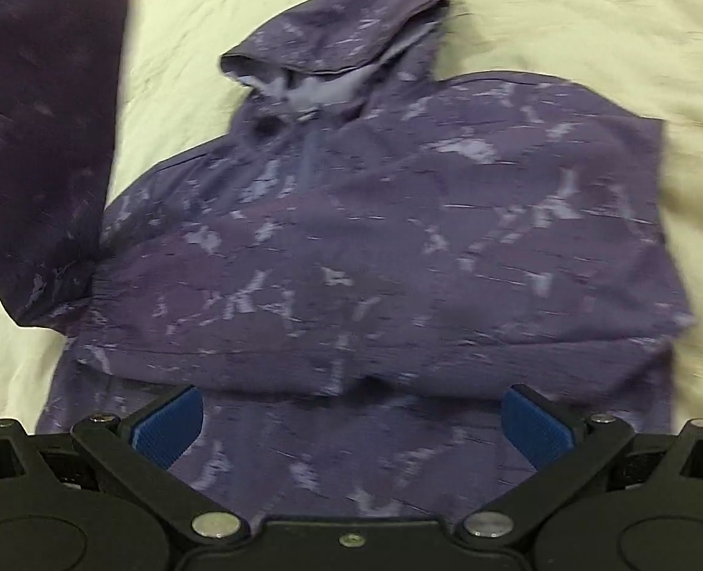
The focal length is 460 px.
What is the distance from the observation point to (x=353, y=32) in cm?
42.0

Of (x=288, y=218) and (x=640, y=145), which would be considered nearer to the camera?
(x=640, y=145)

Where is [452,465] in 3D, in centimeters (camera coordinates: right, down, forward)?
(4.4, 7.8, 18.6)

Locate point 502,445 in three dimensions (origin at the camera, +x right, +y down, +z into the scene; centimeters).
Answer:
(6.3, 6.7, 17.7)

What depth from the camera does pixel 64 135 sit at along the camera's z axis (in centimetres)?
24.7

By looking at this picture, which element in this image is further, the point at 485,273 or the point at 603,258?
the point at 485,273

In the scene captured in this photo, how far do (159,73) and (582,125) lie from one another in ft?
1.858

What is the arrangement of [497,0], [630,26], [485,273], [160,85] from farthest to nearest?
[160,85] > [497,0] > [630,26] > [485,273]

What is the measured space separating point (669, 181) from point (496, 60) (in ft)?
0.539

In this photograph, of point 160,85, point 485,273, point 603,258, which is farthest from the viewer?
point 160,85

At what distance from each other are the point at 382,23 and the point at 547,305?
0.318 m

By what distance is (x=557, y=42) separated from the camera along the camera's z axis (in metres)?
0.296

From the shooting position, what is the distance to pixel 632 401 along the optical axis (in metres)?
0.172

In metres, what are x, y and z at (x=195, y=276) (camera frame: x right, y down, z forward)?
(-0.114, -0.007, 0.325)

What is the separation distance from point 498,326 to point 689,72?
23.9 centimetres

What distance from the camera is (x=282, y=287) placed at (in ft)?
0.951

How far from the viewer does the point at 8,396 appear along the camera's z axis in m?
0.369

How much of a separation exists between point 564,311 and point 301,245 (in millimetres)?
173

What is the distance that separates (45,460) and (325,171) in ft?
0.919

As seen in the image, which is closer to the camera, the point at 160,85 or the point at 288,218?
the point at 288,218

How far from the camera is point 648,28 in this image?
263 mm

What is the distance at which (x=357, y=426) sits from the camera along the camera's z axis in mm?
221

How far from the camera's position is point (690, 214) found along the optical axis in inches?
8.13
